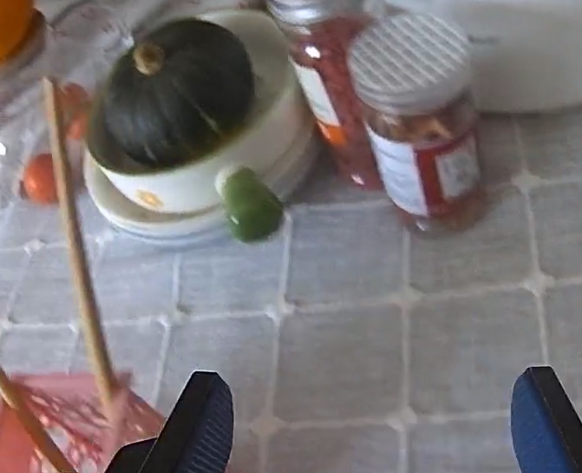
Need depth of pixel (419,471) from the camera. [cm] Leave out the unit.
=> 28.6
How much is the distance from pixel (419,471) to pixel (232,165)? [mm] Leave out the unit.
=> 195
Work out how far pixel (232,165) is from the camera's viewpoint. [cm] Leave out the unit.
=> 36.1
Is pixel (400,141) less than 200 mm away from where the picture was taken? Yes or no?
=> No
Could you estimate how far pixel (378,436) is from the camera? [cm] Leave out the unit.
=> 30.4
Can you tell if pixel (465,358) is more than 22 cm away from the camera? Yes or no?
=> Yes
